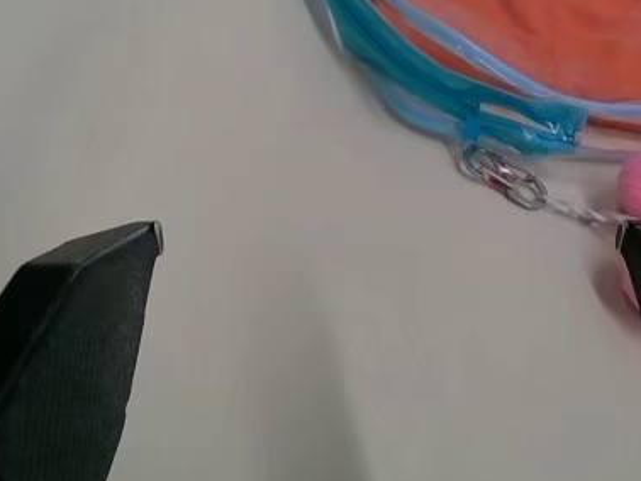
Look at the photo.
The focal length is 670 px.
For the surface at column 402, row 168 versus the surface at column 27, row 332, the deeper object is the surface at column 402, row 168.
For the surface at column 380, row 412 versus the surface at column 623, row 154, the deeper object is the surface at column 623, row 154.
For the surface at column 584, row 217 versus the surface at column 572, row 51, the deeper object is the surface at column 572, row 51.
